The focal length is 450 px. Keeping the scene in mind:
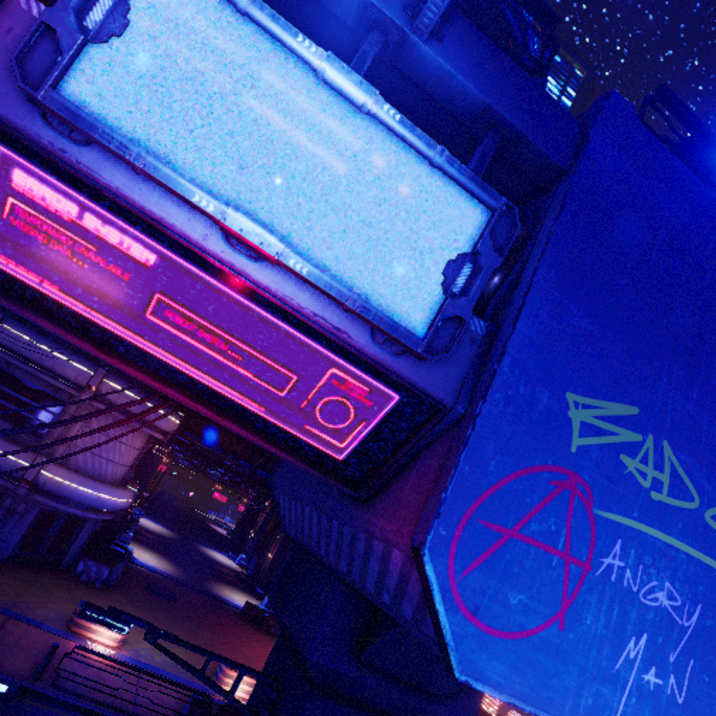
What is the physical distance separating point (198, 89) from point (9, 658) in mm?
17533

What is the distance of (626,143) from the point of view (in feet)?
17.6

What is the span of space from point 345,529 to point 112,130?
4548mm

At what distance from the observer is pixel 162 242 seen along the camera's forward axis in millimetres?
3632

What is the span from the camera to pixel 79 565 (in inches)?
842

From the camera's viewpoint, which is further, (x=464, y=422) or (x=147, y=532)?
(x=147, y=532)

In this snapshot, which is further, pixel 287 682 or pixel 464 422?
pixel 287 682

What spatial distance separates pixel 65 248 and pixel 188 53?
181 centimetres

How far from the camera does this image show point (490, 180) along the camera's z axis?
571 cm

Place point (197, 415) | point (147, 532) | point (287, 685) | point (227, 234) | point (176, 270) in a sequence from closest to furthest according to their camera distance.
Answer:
point (227, 234) < point (176, 270) < point (287, 685) < point (197, 415) < point (147, 532)

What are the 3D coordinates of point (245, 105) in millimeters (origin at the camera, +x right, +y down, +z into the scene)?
(-870, -1916, 3489)

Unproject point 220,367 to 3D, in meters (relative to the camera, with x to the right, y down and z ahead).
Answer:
(-1.31, 0.10, 4.18)

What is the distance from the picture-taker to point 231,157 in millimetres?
3450

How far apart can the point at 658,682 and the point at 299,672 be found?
15.3 feet

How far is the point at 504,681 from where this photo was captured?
369cm

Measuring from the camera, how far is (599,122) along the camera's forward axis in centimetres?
525

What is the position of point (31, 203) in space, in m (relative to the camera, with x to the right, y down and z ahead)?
(-2.60, -1.22, 3.50)

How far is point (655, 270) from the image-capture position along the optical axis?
5.23m

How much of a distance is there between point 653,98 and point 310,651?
8.48m

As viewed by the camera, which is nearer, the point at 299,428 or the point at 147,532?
the point at 299,428

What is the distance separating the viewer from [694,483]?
16.2 feet

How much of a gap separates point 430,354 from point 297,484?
4.27 metres

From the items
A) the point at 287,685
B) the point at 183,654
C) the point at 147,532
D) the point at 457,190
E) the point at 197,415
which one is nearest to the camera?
the point at 457,190
